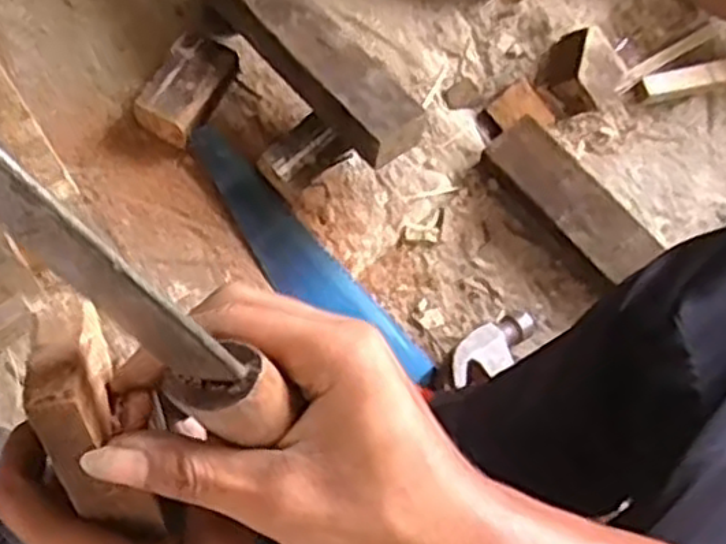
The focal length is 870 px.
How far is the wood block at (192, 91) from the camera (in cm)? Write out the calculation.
Endpoints: (222, 38), (152, 136)
Real span ≈ 11.8 cm
Apparent span = √((222 - 152)² + (136 - 38)²) = 120 px
Depth = focal length × real span / apparent span = 870 × 11.8 / 120 = 85.5 cm
